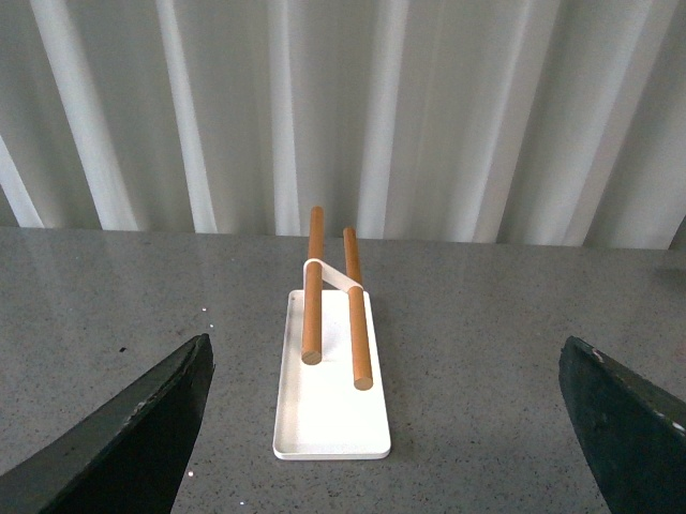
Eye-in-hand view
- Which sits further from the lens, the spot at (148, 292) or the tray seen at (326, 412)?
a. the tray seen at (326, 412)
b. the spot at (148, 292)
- b. the spot at (148, 292)
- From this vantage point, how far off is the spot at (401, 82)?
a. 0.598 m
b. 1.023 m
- a. 0.598 m
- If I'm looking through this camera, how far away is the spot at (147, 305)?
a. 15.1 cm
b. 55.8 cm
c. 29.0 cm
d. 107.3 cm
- b. 55.8 cm
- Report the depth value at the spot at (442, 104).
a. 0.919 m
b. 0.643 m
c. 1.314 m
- b. 0.643 m
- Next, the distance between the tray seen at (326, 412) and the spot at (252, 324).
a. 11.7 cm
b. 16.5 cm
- b. 16.5 cm
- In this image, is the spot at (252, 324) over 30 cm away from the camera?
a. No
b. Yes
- b. Yes
